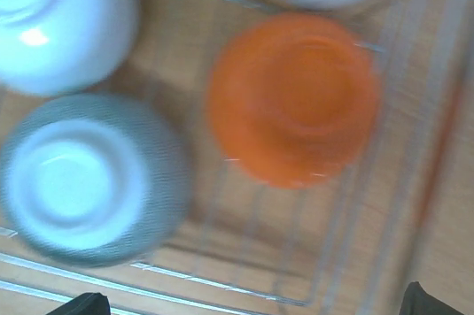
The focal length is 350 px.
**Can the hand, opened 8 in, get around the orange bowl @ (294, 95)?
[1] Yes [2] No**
1

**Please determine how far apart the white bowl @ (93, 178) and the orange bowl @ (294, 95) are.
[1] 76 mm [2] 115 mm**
2

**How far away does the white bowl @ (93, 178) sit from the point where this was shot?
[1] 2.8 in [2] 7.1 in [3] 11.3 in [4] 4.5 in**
2

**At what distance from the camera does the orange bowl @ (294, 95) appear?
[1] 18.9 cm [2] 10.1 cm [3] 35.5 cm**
1

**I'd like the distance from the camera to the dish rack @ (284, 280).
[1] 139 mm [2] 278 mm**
2

